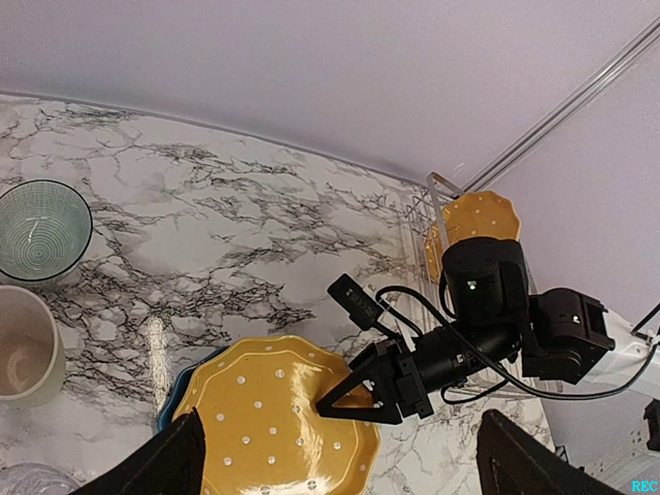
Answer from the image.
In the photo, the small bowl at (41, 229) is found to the left of the gripper.
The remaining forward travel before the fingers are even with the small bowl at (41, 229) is 0.200 metres.
